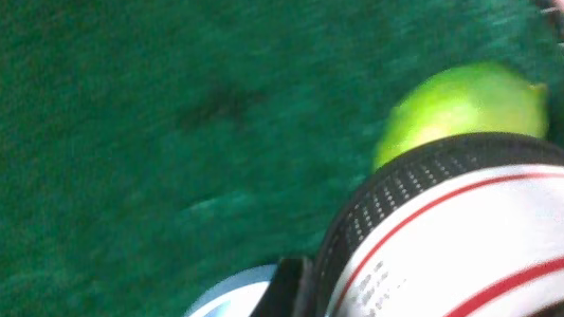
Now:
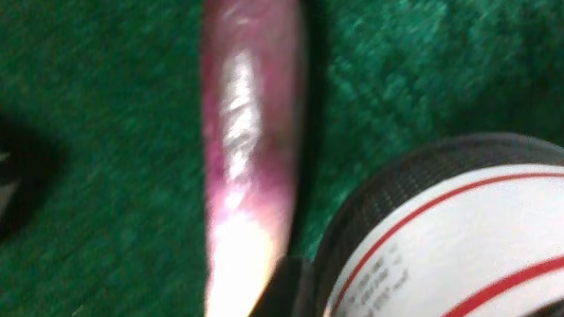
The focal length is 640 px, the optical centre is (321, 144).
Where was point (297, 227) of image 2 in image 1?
out of view
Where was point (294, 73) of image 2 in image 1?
out of view
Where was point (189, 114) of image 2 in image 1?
out of view
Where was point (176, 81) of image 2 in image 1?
out of view
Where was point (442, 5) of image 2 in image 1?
out of view
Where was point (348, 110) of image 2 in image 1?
out of view
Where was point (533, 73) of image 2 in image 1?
out of view
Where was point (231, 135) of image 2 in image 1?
out of view
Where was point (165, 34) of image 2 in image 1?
out of view
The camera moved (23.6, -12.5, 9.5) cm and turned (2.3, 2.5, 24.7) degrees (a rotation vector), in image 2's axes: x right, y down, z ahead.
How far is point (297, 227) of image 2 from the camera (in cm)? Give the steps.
Match in image 1: out of view, so can't triangulate
Depth ≈ 28.5 cm
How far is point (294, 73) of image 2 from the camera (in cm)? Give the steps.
Match in image 1: out of view, so can't triangulate
Depth ≈ 25.0 cm
